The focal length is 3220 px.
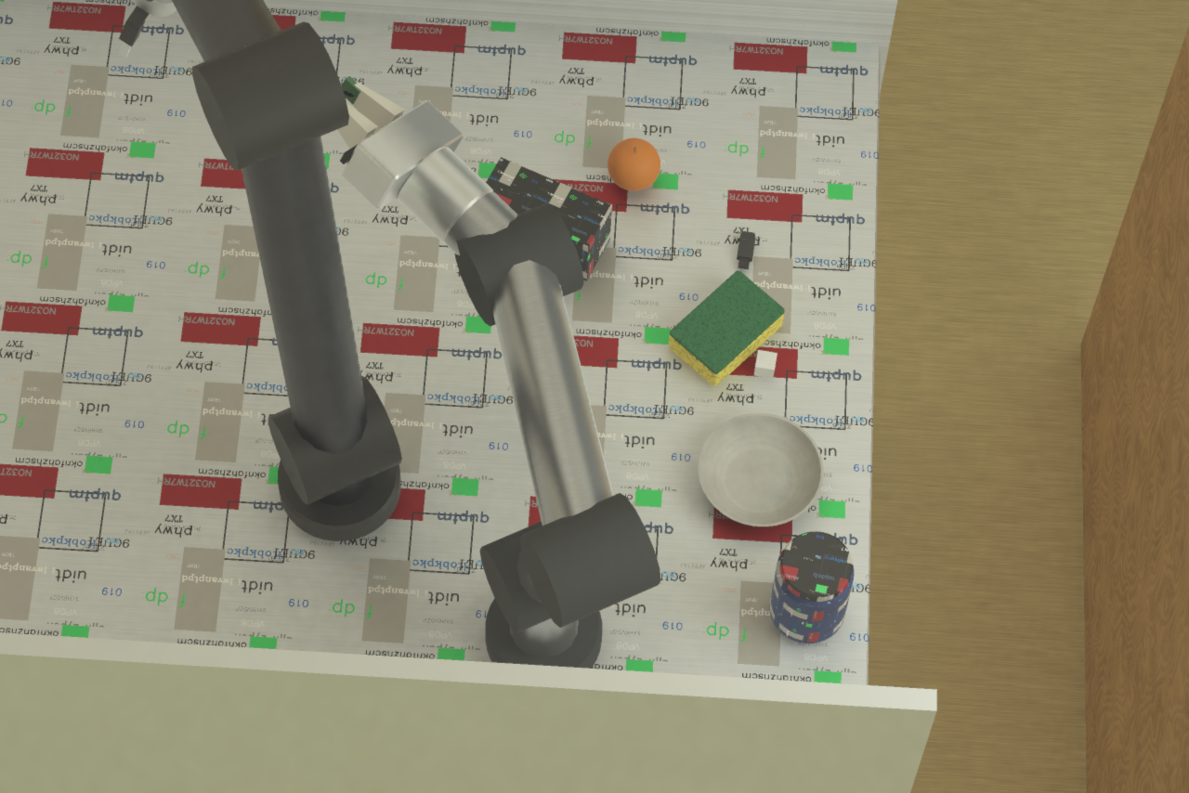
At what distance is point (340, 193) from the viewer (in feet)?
12.015

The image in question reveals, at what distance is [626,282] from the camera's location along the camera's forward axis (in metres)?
3.618

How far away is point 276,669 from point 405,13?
118.3cm

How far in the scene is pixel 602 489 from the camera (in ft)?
9.988

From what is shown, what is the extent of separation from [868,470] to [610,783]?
646 millimetres

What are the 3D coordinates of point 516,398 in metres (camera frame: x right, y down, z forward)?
(-0.077, 0.002, 3.143)

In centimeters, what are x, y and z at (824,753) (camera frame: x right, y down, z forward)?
(20.8, 32.3, 291.0)

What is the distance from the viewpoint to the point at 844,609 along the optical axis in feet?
11.119

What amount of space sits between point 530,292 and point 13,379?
681 mm

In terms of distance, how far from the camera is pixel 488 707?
285.4 centimetres

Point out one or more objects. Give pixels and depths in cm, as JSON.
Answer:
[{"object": "jar", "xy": [811, 587], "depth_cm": 332.0}, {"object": "plug", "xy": [746, 249], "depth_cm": 363.0}]

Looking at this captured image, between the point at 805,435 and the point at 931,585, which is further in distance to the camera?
the point at 931,585

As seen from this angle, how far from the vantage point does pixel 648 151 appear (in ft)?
11.926

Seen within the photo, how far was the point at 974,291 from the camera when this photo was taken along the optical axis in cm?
448.1

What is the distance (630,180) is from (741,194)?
134mm

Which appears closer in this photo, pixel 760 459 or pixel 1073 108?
pixel 760 459

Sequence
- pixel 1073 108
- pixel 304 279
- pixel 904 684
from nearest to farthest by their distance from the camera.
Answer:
pixel 304 279 < pixel 904 684 < pixel 1073 108

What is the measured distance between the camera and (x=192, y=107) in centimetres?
370.9
